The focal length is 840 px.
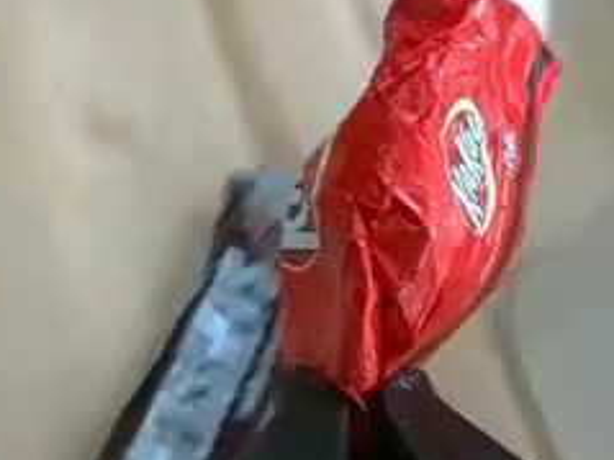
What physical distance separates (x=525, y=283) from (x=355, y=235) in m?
0.108

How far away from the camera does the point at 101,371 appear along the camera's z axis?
165 millimetres

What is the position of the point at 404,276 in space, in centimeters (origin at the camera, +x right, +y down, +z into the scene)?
(1.2, 0.6, 10.3)

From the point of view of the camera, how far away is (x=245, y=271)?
0.175 metres

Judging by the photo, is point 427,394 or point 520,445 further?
point 520,445

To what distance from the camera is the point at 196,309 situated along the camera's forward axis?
16.7 cm

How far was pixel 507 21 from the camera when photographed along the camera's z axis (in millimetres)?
128

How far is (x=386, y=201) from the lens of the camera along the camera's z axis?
10.6 cm

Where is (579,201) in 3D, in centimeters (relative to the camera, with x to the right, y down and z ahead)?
(7.4, -0.8, 23.1)

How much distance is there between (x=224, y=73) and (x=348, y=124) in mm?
97

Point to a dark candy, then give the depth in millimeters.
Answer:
[201,368], 163 millimeters

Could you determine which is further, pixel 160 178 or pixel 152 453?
pixel 160 178

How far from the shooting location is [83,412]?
0.160m

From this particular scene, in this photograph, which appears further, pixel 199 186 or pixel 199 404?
pixel 199 186

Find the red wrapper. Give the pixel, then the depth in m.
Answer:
(371, 350), 0.099 m

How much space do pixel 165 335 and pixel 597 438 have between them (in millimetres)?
95

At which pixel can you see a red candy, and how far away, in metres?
(425, 150), 0.110 metres

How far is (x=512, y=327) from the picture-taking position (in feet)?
0.665

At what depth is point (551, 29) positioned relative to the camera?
0.832ft

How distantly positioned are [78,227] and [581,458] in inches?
4.79
